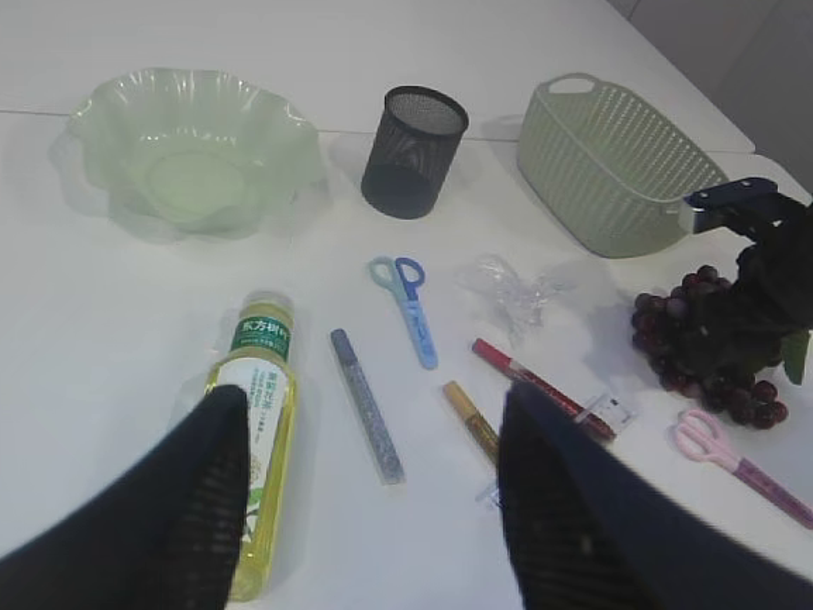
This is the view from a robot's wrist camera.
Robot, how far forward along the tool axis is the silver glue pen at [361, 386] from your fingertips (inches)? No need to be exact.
About 14 in
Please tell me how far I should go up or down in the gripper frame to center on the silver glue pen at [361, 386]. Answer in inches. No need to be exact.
8 in down
